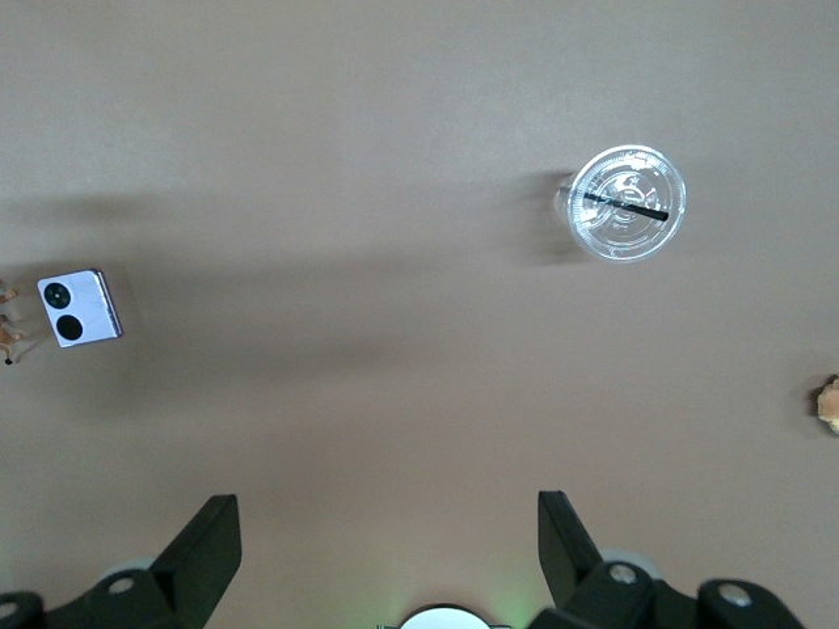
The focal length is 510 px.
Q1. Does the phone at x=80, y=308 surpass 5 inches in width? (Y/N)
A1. N

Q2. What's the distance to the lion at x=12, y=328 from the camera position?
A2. Approx. 24.6 inches

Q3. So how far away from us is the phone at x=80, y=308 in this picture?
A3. Approx. 23.4 inches

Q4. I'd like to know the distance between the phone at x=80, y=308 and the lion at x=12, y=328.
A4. Approx. 4.4 inches

